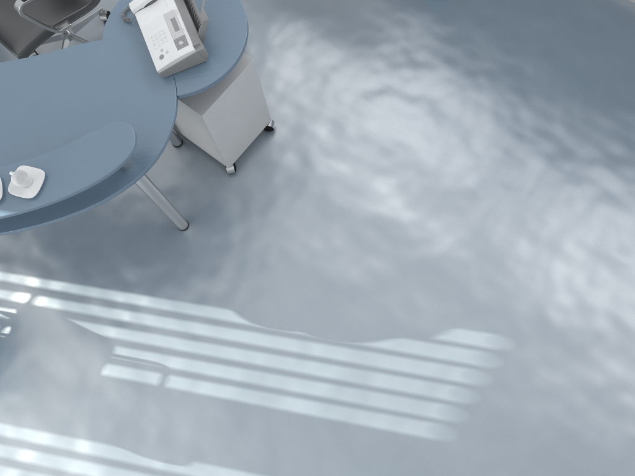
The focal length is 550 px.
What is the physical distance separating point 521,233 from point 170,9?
1.92m

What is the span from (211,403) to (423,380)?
1.00 meters

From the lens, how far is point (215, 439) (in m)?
2.54

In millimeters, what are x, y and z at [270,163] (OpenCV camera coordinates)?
(-254, -396, 2942)

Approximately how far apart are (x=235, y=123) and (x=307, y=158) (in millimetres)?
470

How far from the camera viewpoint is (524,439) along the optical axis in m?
2.45

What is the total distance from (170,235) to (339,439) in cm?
132

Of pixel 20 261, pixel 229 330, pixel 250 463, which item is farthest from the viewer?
pixel 20 261

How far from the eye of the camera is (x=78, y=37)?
3.13 m

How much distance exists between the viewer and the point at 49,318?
9.06 ft

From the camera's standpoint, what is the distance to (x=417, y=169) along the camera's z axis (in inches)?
113

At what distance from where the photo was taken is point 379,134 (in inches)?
116

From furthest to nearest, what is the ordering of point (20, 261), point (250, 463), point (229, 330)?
point (20, 261), point (229, 330), point (250, 463)

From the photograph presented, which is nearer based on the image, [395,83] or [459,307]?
[459,307]

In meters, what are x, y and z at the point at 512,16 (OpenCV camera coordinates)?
(1.11, -1.26, 3.12)

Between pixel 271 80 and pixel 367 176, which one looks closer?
pixel 367 176

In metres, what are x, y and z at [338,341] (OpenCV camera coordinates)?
(0.10, 0.50, 2.64)

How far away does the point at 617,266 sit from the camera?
8.72 feet

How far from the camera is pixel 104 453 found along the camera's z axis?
2550 millimetres

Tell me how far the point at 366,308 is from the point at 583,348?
1.02m

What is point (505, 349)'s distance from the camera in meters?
2.57

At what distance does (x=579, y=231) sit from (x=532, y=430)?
0.99 meters

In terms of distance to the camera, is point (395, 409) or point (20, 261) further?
point (20, 261)
